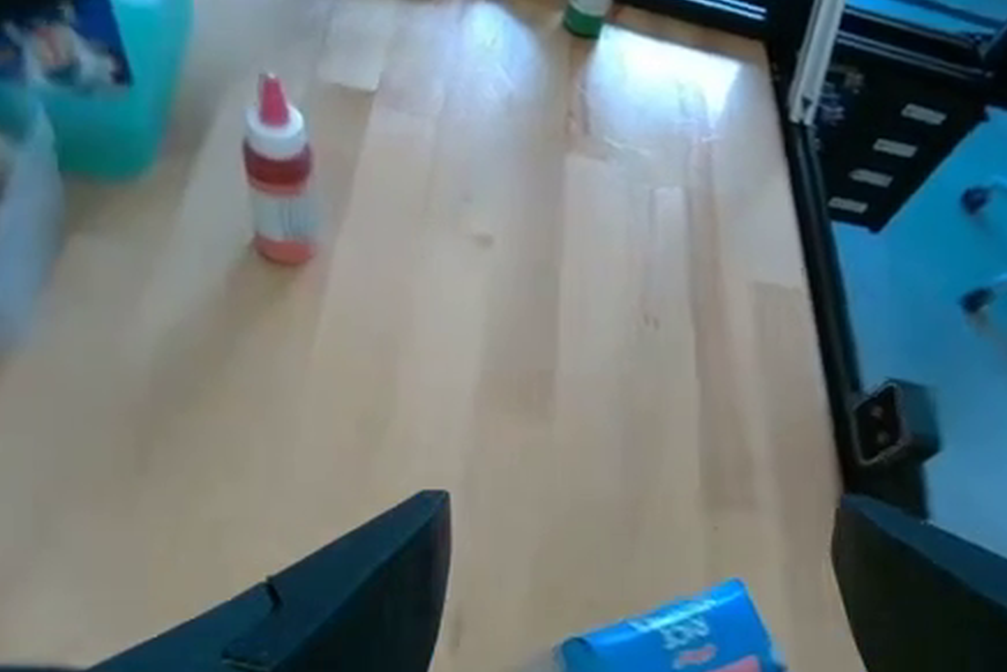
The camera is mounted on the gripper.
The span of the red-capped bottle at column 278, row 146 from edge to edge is 3.2 cm.
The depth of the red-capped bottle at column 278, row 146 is 37.2 cm.
